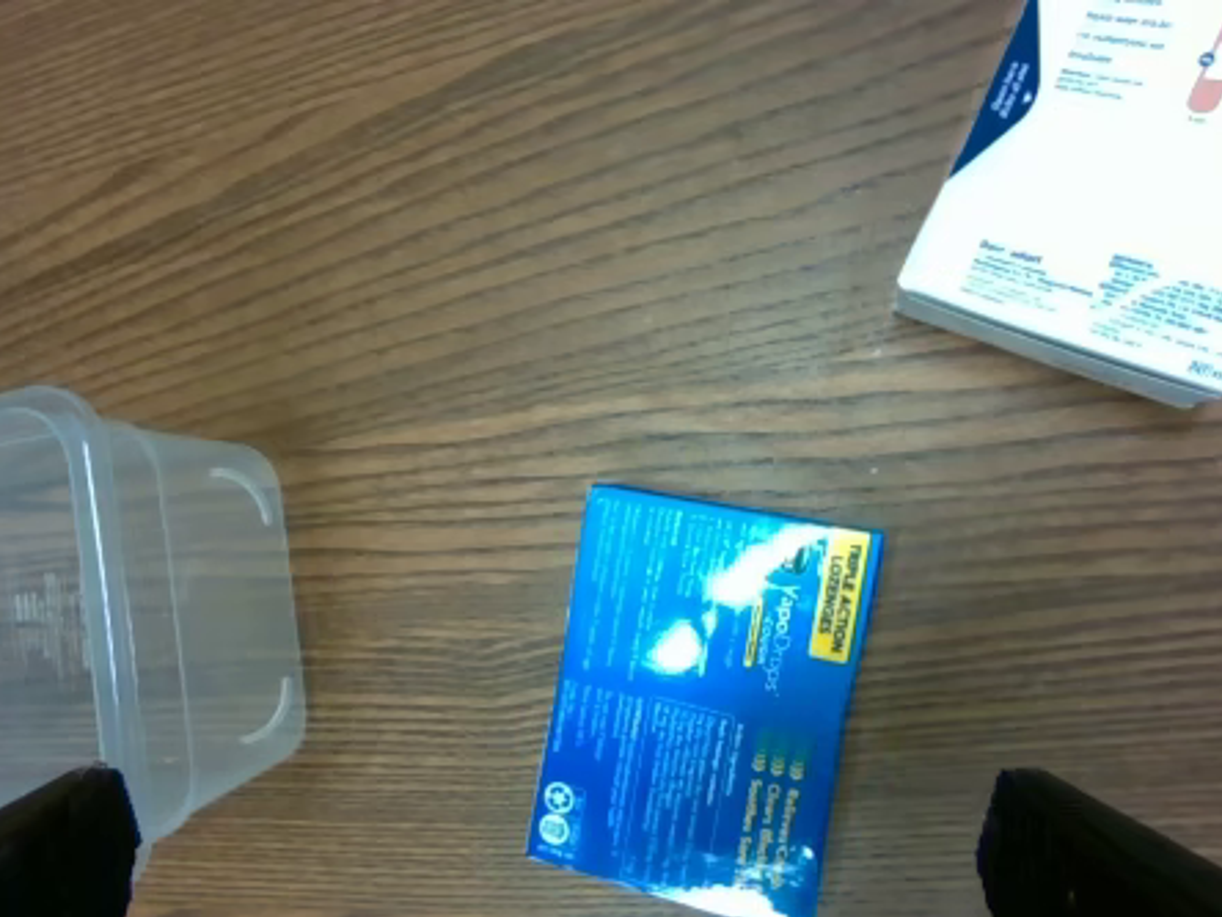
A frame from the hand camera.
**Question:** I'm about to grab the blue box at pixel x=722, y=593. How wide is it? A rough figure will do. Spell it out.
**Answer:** three inches

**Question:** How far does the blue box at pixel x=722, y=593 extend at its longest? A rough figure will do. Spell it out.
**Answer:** four inches

